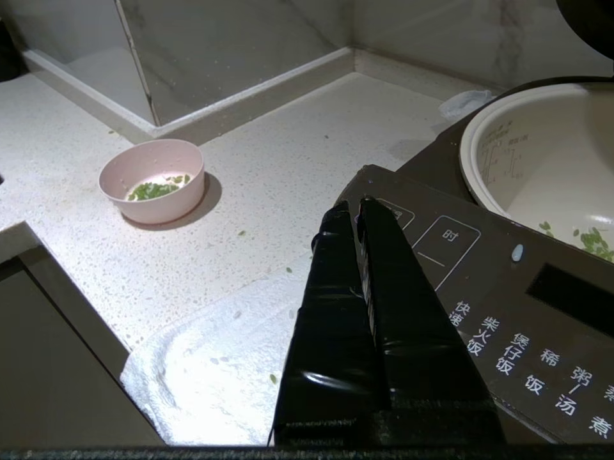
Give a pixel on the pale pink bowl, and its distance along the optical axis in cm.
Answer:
(153, 180), 53.3 cm

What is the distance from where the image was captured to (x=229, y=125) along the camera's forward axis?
0.624m

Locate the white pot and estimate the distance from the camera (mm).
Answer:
(608,166), 332 mm

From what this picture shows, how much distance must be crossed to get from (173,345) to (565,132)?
37.3 centimetres

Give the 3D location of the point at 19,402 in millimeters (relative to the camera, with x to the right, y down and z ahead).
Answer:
(-422, 255, 623)

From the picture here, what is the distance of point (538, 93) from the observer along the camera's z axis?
0.306 m

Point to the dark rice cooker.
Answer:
(556, 319)

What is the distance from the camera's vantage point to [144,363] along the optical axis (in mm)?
342

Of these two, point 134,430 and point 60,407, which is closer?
point 60,407

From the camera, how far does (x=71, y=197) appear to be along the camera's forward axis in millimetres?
530

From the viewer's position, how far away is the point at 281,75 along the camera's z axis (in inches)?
26.40

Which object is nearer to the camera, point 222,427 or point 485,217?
point 485,217

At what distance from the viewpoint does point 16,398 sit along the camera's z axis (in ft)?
2.029

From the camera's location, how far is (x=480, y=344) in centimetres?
13.2

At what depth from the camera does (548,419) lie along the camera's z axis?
0.114m

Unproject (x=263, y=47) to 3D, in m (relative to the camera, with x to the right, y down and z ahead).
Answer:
(-0.064, -0.275, 0.622)

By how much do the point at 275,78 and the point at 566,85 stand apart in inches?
17.88

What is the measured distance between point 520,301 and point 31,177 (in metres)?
0.625

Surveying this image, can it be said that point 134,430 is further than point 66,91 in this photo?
Yes

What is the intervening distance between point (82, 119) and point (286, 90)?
1.098ft
